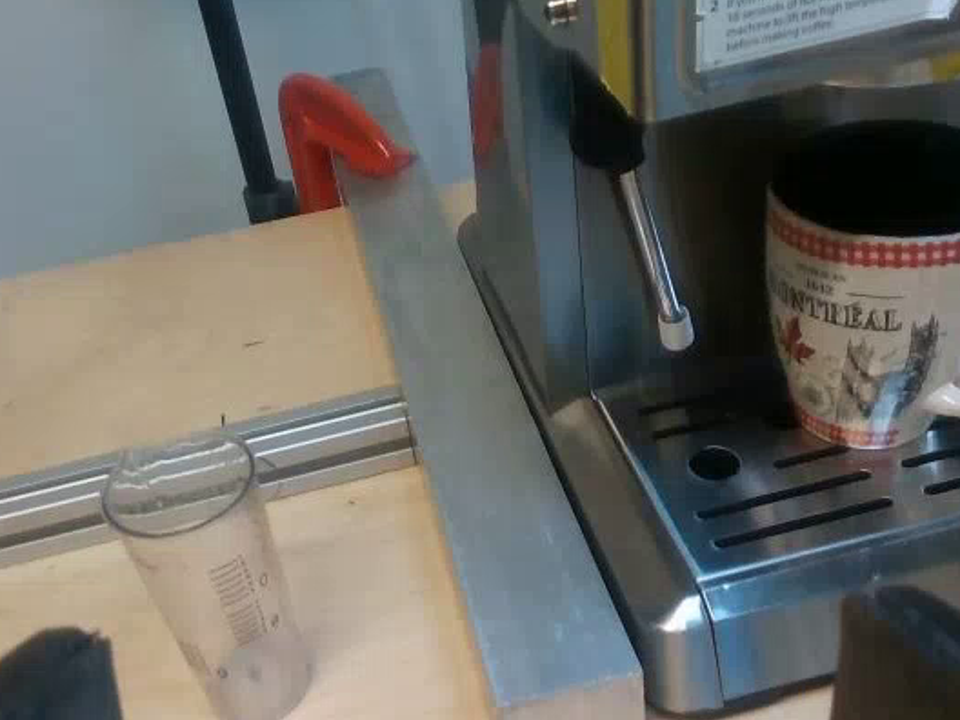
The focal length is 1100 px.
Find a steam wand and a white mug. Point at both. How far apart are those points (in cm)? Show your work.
Steam wand: pixel (651, 253), depth ~ 41.6 cm
White mug: pixel (870, 299), depth ~ 35.8 cm
Difference in the image plane ~ 6.4 cm
Depth difference = 41.6 - 35.8 = 5.8 cm
Distance = sqrt(difference in the image plane**2 + depth difference**2) = sqrt(6.4**2 + 5.8**2) = 8.6 cm
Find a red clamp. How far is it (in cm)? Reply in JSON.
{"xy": [333, 135], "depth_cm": 66.9}
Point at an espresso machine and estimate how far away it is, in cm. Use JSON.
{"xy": [571, 180], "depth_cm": 40.6}
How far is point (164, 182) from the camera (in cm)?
113.4
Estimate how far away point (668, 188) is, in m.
0.411
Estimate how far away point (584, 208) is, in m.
0.414
